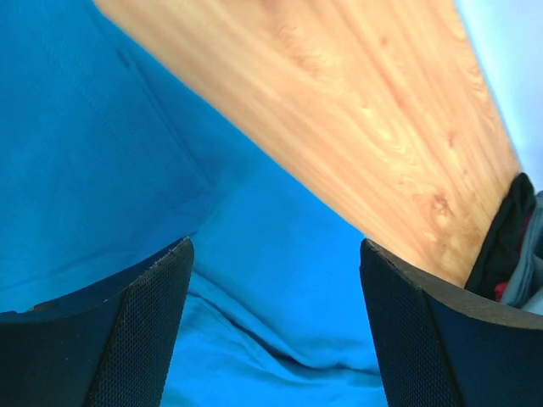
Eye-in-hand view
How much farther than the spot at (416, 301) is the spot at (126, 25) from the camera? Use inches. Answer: Around 2.4 inches
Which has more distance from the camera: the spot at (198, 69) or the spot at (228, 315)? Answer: The spot at (228, 315)
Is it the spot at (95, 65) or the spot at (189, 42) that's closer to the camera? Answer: The spot at (95, 65)
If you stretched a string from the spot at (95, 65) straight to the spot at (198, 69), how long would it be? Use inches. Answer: Around 2.0 inches
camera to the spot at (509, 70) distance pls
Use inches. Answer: Around 14.8 inches
